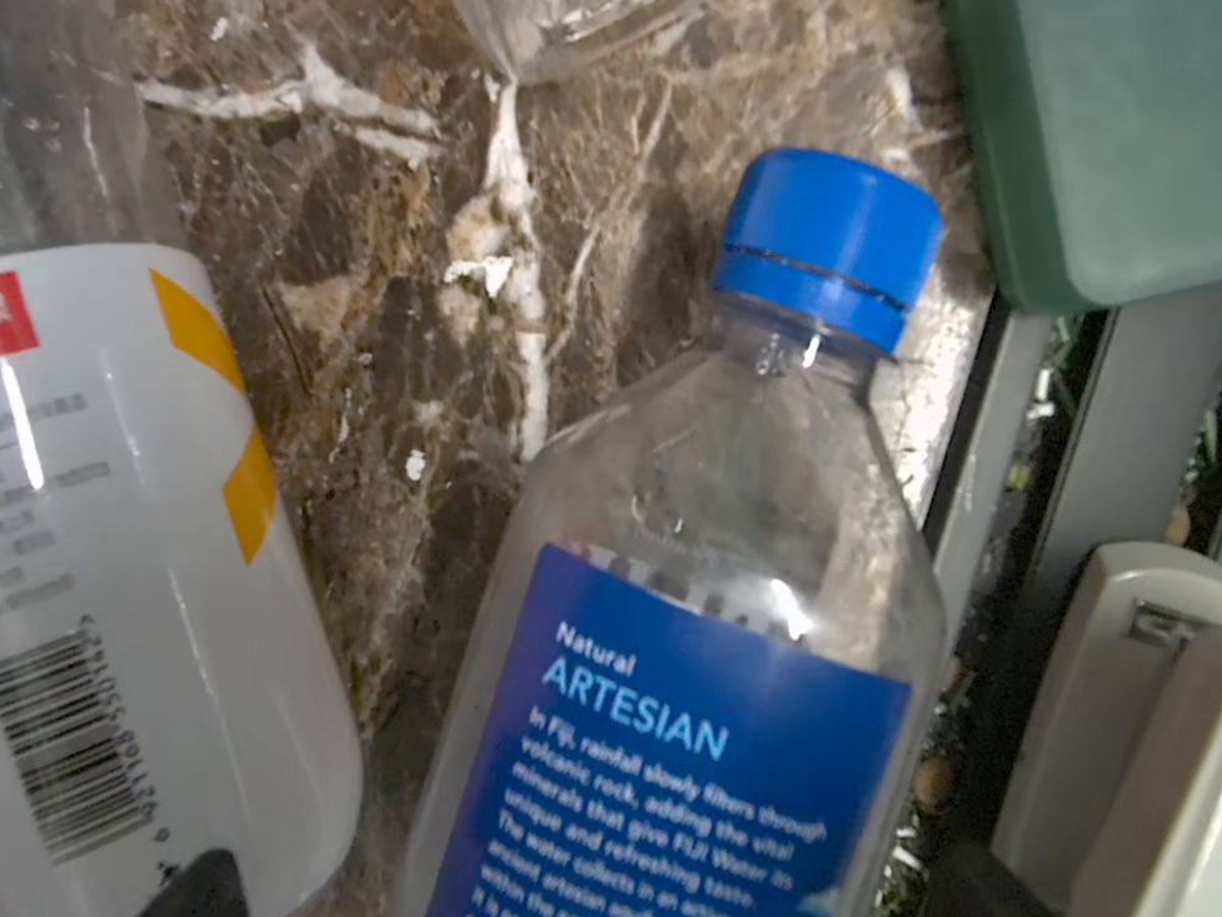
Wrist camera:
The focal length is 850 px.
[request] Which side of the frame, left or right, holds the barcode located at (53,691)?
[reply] left
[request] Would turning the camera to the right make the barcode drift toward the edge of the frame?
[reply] yes
